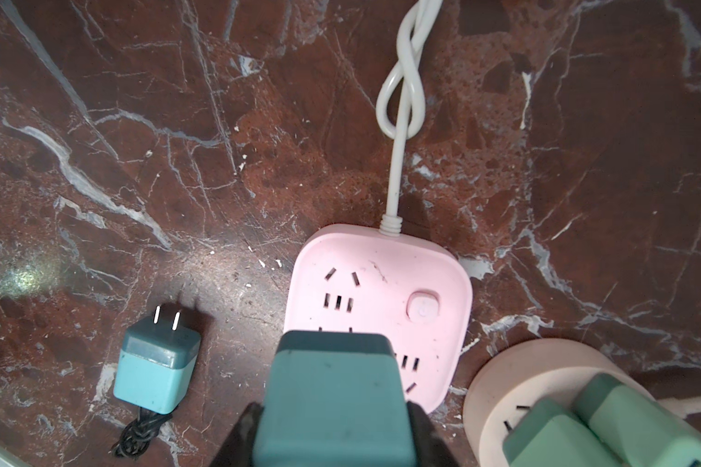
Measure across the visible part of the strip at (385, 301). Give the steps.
Actual size ≈ 10.1 cm
Opposite edges: (299, 252), (462, 345)
Apparent size = sqrt((462 - 299)^2 + (345 - 252)^2) = 188 px
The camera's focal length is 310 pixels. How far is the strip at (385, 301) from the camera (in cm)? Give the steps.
Distance = focal length * actual size / apparent size = 310 * 10.1 / 188 = 16.7 cm
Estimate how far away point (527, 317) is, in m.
0.19
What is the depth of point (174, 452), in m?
0.24
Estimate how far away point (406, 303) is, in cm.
16.7
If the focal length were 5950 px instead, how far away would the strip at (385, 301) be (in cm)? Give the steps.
Distance = focal length * actual size / apparent size = 5950 * 10.1 / 188 = 319.7 cm
